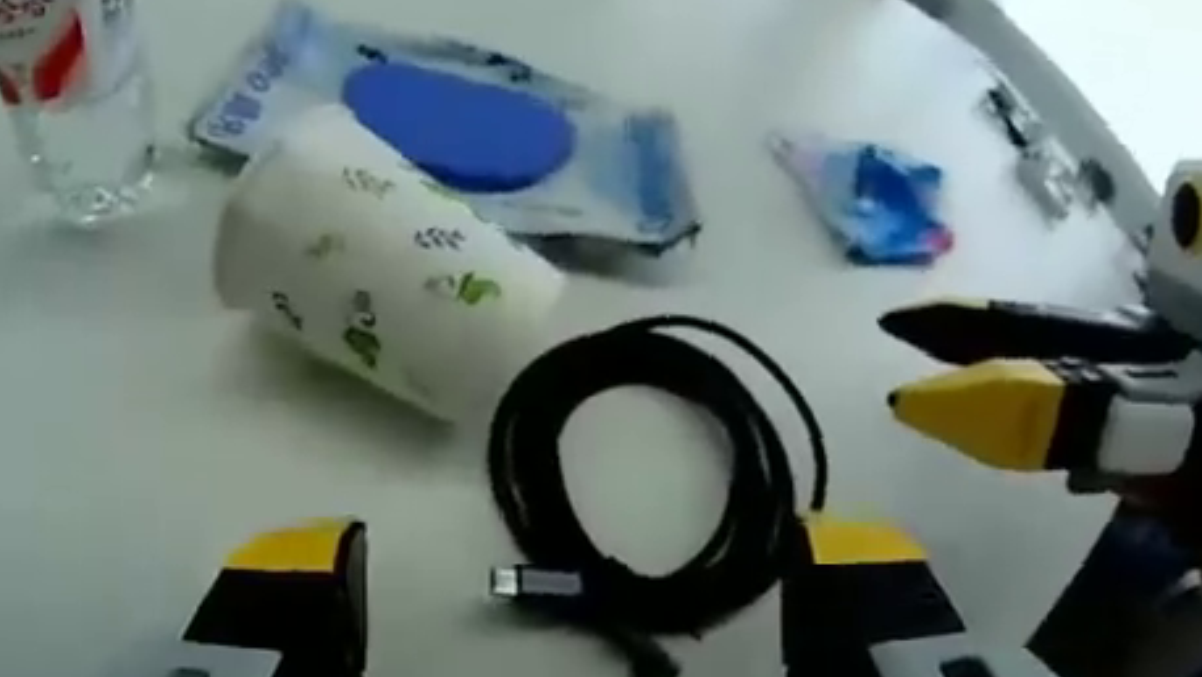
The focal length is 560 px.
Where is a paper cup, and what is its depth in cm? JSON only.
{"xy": [347, 250], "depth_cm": 12.5}
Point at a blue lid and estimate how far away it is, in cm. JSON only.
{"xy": [476, 137], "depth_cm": 23.4}
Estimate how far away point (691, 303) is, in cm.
23.1
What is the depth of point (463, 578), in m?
0.142
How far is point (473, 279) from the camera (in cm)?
13.5
